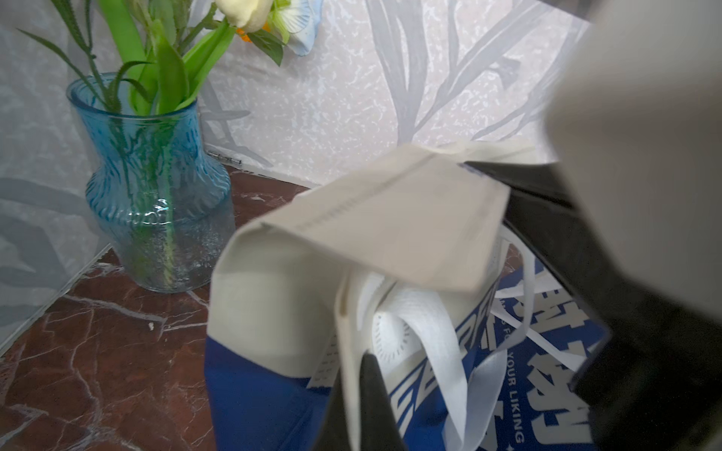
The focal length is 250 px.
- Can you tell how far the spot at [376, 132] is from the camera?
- That's 464 millimeters.
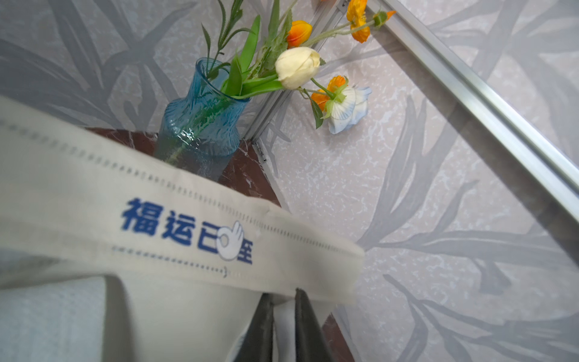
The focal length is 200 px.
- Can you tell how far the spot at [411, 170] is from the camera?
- That's 351 millimeters.
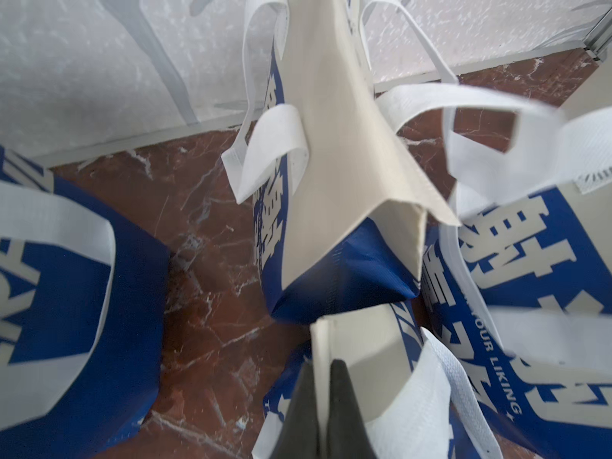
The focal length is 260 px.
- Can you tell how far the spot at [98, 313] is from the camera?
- That's 186 millimeters.
